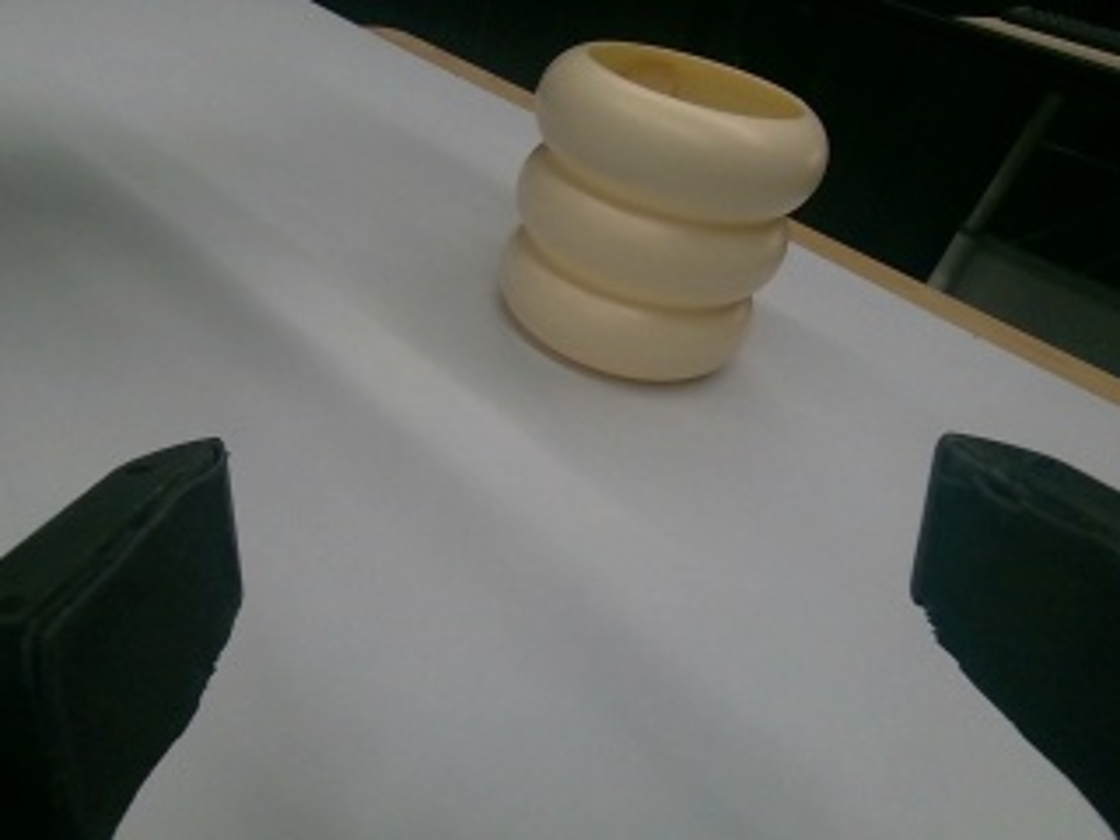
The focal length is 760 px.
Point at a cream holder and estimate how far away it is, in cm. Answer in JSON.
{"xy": [673, 166], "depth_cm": 23.3}
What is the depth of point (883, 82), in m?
1.536
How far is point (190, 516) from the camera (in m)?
0.079
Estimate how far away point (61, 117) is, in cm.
36.7
